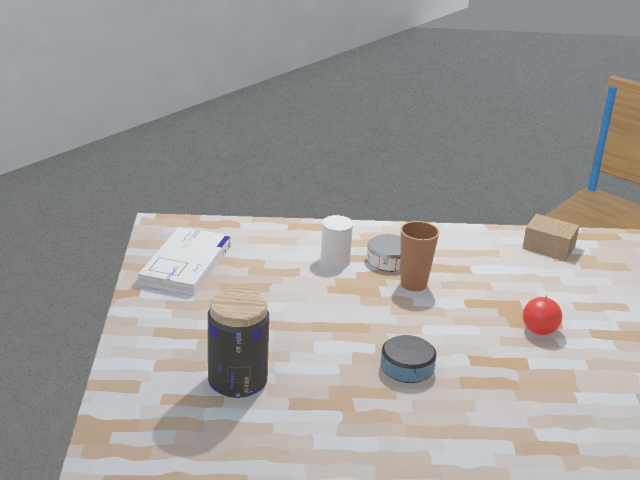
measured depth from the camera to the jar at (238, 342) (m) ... 1.38
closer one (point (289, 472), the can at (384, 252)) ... point (289, 472)
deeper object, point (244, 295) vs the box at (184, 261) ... box at (184, 261)
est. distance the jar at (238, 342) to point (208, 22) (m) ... 3.61
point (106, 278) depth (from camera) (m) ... 3.46
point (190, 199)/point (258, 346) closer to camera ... point (258, 346)
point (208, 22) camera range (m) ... 4.76
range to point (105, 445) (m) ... 1.34
